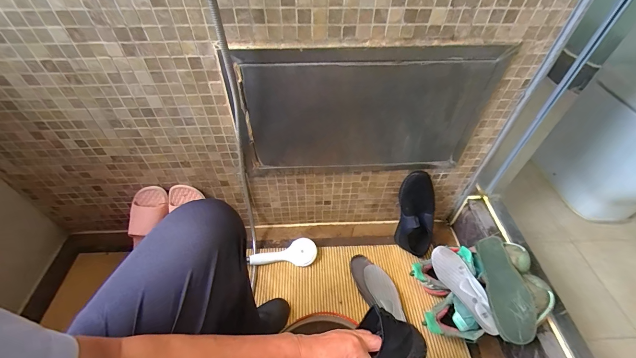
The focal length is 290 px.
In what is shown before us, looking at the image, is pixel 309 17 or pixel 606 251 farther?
pixel 606 251

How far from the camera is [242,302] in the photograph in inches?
18.60

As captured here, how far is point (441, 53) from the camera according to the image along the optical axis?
0.587 meters

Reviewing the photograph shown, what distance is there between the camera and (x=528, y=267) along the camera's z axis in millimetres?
686

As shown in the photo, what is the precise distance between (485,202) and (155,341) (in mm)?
915

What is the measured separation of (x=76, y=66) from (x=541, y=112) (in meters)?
1.038

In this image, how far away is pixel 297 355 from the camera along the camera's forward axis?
0.404m

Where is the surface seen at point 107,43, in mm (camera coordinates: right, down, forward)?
(-400, -257, 543)

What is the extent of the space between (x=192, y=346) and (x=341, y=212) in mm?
673

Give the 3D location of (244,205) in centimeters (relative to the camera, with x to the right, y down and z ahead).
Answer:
(-24.0, 8.6, 94.0)

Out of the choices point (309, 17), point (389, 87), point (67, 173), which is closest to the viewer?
point (309, 17)

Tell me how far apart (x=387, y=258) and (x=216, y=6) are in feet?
2.691

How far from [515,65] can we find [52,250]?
4.643 feet

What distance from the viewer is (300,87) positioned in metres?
0.626

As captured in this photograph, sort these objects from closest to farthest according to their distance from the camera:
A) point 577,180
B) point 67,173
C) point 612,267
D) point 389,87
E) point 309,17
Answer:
point 309,17 < point 389,87 < point 67,173 < point 612,267 < point 577,180

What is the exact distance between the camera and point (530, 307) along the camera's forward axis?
2.050 feet

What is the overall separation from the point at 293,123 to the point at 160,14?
33.3cm

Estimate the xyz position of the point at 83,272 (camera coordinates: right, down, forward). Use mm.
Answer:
(-732, 292, 895)

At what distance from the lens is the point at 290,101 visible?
652mm

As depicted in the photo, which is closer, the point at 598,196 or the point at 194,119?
the point at 194,119

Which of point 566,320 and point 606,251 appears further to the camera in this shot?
point 606,251

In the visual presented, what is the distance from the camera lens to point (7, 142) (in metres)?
0.715

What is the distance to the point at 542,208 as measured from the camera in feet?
3.536
